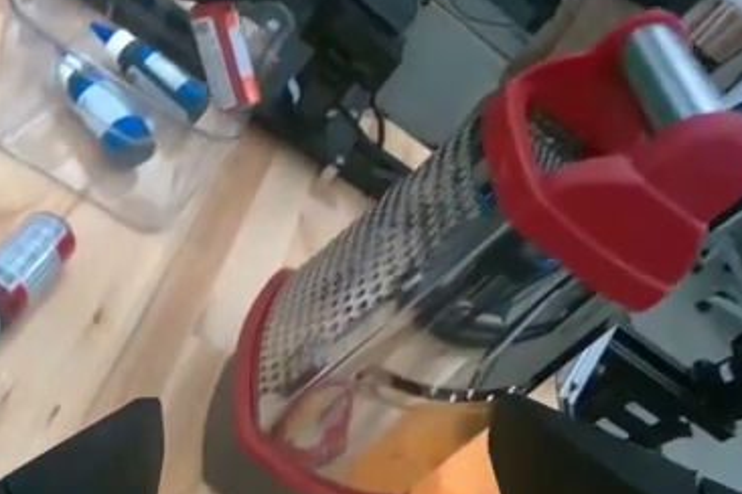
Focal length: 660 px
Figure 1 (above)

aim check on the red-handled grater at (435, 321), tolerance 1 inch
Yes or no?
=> No.
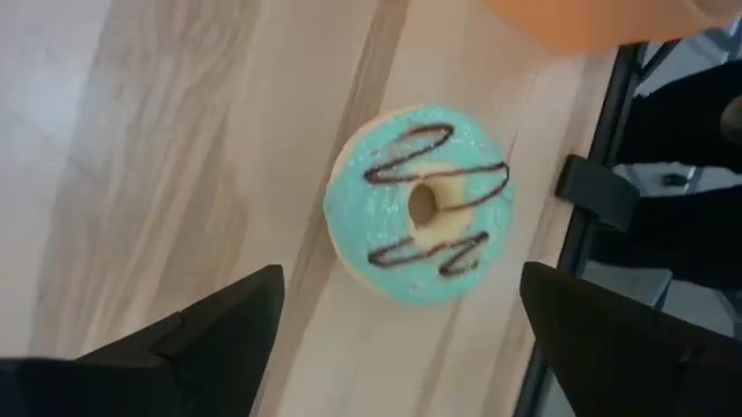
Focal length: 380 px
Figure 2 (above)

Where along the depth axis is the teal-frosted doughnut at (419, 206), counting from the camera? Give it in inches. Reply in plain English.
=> The camera is separated from the teal-frosted doughnut at (419, 206) by 7.2 inches.
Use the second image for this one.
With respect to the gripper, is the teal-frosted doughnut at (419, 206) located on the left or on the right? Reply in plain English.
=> Horizontally, the teal-frosted doughnut at (419, 206) is offset from the gripper to the right.
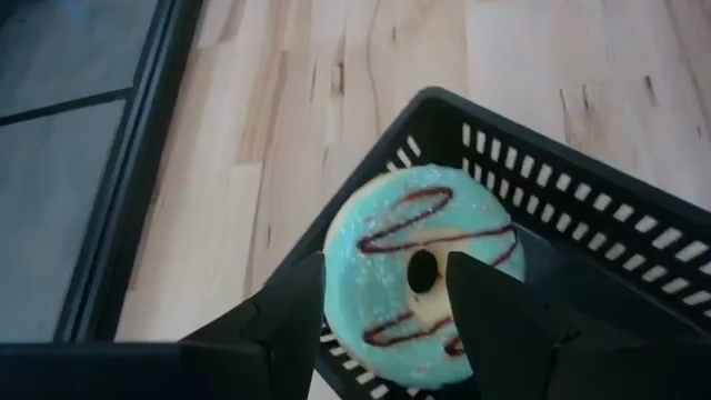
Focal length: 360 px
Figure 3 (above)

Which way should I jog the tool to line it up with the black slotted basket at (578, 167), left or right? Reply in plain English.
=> To center on the black slotted basket at (578, 167), the arm must translate right.
